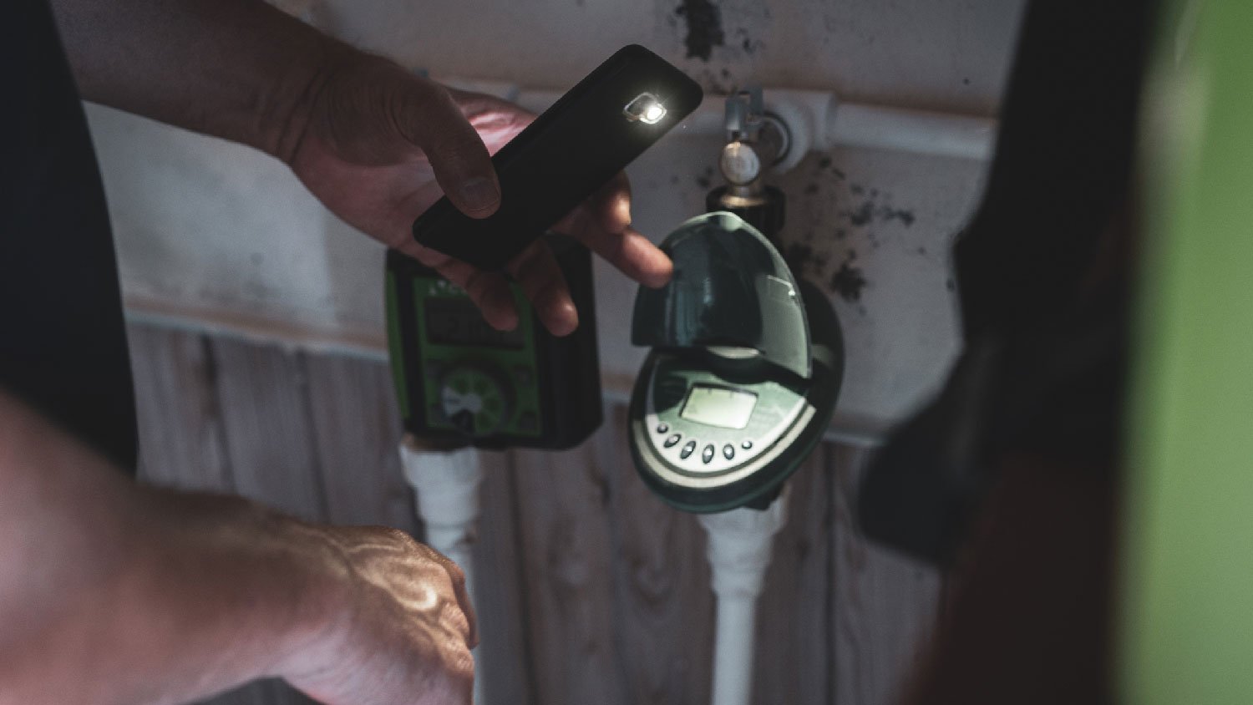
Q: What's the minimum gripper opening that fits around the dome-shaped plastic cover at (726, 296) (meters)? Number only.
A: 0.088
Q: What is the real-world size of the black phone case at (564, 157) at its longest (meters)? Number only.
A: 0.149
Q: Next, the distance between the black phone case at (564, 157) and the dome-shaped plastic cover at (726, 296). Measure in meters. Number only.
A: 0.109
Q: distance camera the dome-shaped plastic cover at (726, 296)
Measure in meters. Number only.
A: 0.871
